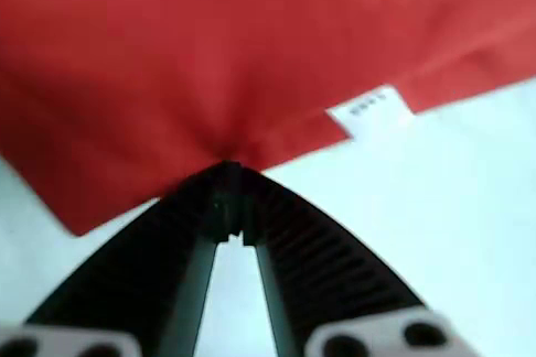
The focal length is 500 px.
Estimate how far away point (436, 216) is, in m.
0.14
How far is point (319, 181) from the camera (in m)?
0.13
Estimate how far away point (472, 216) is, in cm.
14.1
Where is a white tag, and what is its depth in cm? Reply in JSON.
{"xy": [379, 111], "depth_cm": 12.6}
